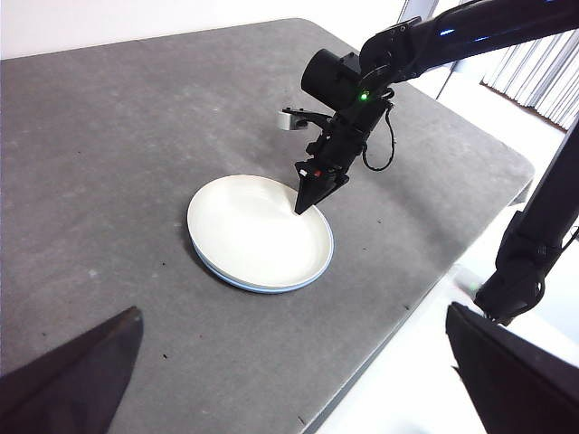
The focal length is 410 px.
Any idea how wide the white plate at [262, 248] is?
Around 20.3 cm.
